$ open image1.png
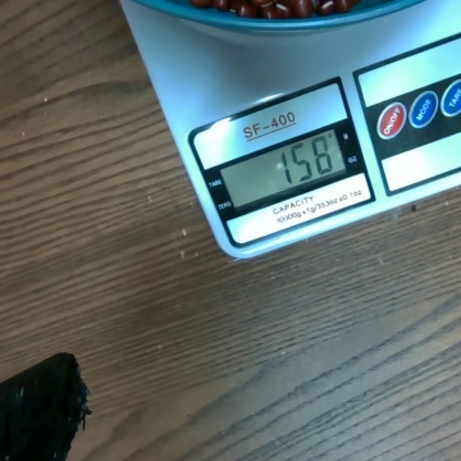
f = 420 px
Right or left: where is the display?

right

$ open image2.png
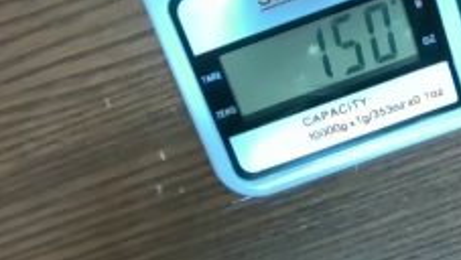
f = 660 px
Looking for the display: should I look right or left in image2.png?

right

